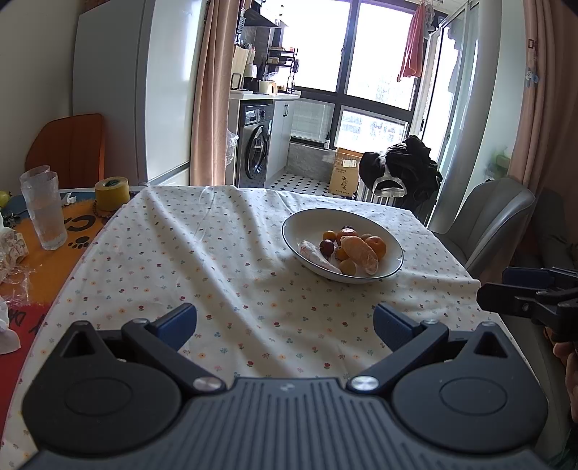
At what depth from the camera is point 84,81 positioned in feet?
2.61

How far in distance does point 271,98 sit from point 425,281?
2.03 meters

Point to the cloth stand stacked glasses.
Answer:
(45, 212)

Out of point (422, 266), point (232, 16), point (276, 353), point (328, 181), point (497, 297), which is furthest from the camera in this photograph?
point (328, 181)

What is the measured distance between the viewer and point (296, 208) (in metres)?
0.59

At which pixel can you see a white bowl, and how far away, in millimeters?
(307, 222), 489 millimeters

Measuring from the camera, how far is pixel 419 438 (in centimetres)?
3.8

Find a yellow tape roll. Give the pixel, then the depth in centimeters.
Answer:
(112, 193), 47.1 centimeters

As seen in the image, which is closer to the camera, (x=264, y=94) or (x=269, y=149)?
(x=264, y=94)

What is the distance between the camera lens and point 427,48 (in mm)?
1620

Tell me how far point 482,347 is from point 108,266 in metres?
0.43

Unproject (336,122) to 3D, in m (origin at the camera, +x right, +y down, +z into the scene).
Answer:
(0.570, -1.312, 2.738)

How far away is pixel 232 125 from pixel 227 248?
1426mm

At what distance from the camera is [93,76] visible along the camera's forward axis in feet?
2.56

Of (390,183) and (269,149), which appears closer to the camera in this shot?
(390,183)

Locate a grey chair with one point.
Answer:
(495,221)

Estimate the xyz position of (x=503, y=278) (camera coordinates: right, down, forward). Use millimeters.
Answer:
(223, 39, 206)

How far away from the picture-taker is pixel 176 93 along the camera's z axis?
97.1cm

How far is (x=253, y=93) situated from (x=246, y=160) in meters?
0.50

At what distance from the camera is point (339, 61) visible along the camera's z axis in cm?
238.7

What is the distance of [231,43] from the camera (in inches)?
42.22
